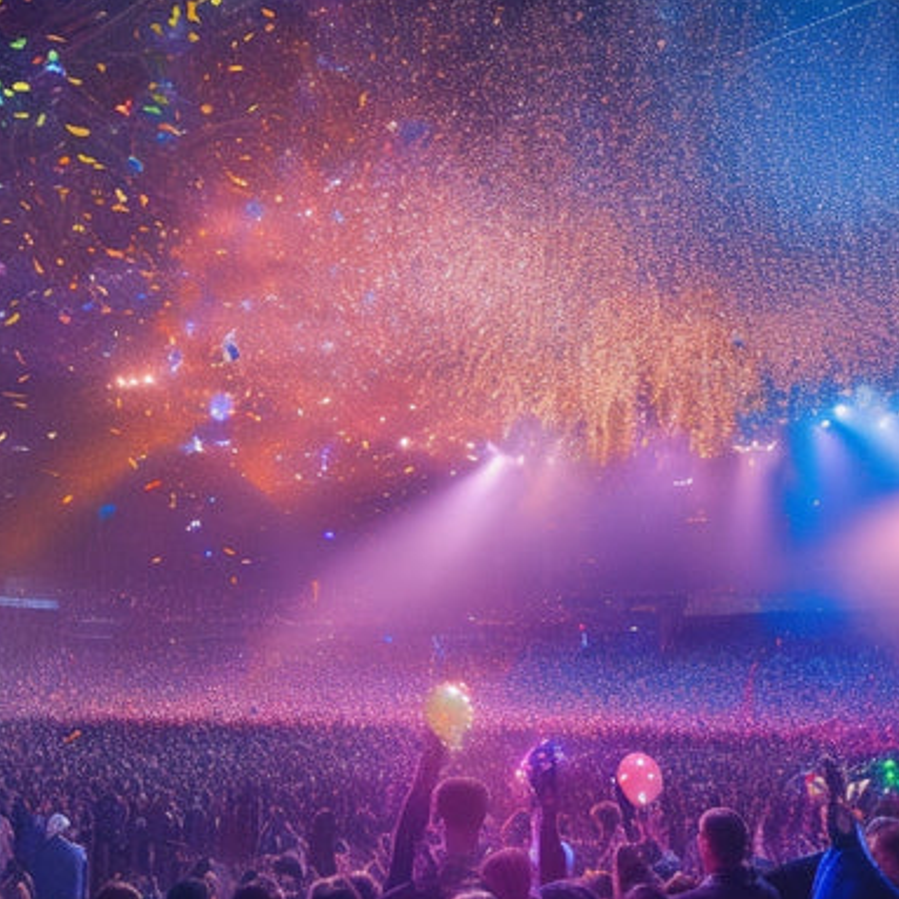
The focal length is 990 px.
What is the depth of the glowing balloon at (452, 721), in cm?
394.7
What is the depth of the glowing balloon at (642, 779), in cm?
594.9
